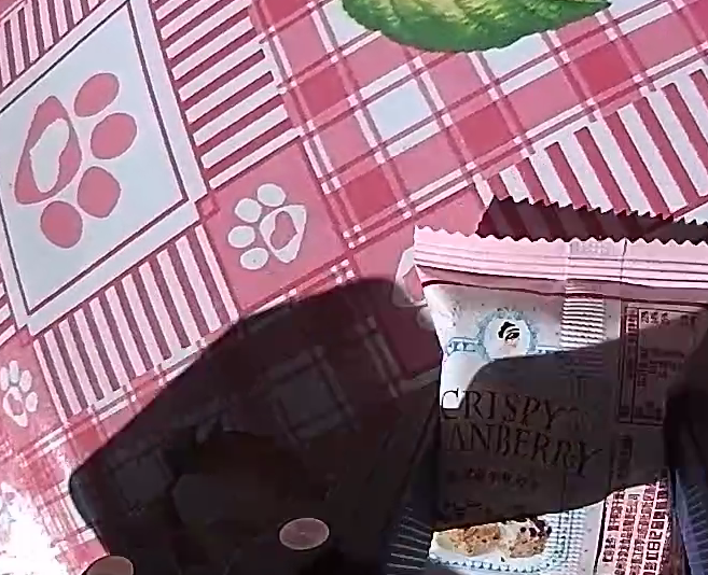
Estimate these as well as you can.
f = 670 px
Operator: Along the viewing direction, how far away is the spot at (40,88)?
(a) 9.1 centimetres
(b) 17.1 centimetres
Robot: (b)
Operator: Estimate, in the real 3D scene, the distance from the spot at (40,88) to the spot at (279,254).
(a) 1.0 centimetres
(b) 4.4 centimetres
(c) 9.5 centimetres
(d) 2.1 centimetres
Robot: (c)
Operator: Does the spot at (359,84) lie farther from the camera than the spot at (624,472)?
(a) Yes
(b) No
Robot: (a)
Operator: Camera-to-spot at (259,409) range?
(a) 14.3 centimetres
(b) 1.9 centimetres
(c) 7.3 centimetres
(d) 3.8 centimetres
Robot: (a)
Operator: How far into the scene is the spot at (101,425), counting from the camera?
(a) 29.0 centimetres
(b) 16.1 centimetres
(c) 8.9 centimetres
Robot: (b)
Operator: Distance from camera to the spot at (279,254): does it exceed 20 centimetres?
(a) Yes
(b) No
Robot: (b)
Operator: Work out how far the spot at (85,330) is from the camera's viewpoint.
(a) 9.7 centimetres
(b) 16.2 centimetres
(c) 5.8 centimetres
(d) 3.5 centimetres
Robot: (b)
